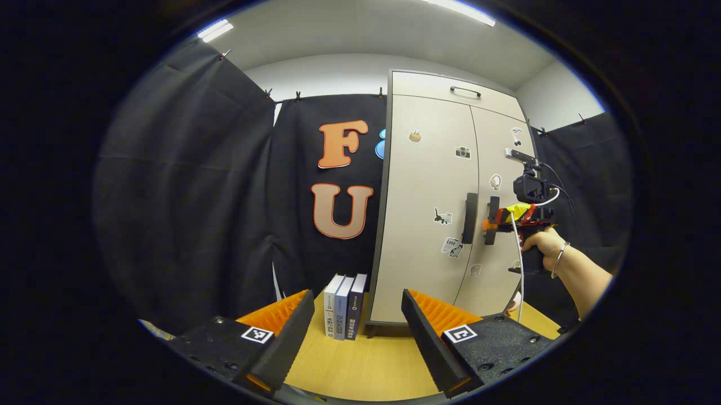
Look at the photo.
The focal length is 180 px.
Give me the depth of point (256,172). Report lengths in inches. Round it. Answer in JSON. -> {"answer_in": 35}
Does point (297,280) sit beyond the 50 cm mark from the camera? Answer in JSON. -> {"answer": true}
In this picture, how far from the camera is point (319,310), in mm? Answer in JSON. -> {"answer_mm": 661}
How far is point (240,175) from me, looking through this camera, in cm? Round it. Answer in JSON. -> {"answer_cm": 74}
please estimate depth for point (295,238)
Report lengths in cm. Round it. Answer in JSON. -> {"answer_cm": 104}
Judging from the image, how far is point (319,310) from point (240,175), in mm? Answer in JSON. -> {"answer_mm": 809}
